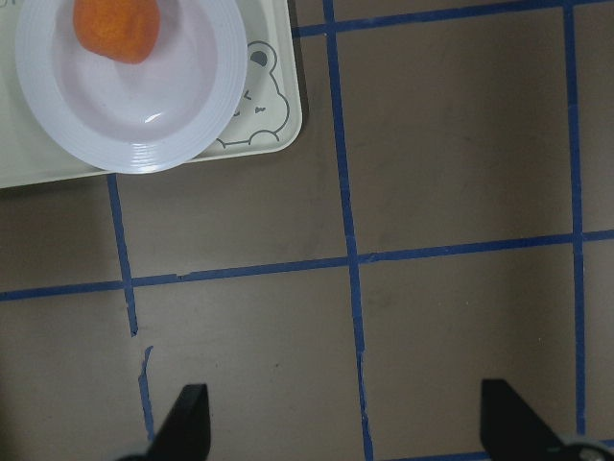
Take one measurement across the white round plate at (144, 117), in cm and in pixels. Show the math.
Actual size ≈ 22.1 cm
Edges: (21, 86), (243, 86)
Size in the image = 243 − 21 = 222 px
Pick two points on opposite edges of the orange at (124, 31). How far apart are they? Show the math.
Actual size ≈ 7.2 cm
Edges: (75, 31), (158, 31)
Size in the image = 158 − 75 = 83 px
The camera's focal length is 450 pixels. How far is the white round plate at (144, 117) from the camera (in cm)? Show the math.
Depth = focal length × actual size / size in the image = 450 × 22.1 / 222 = 44.8 cm
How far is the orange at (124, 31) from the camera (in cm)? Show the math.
Depth = focal length × actual size / size in the image = 450 × 7.2 / 83 = 39.0 cm
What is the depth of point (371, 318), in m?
0.490
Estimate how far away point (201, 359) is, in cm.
49.3
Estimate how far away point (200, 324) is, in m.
0.487
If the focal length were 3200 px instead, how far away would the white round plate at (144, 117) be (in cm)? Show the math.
Depth = focal length × actual size / size in the image = 3200 × 22.1 / 222 = 318.6 cm
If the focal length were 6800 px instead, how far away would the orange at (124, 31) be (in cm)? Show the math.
Depth = focal length × actual size / size in the image = 6800 × 7.2 / 83 = 589.9 cm
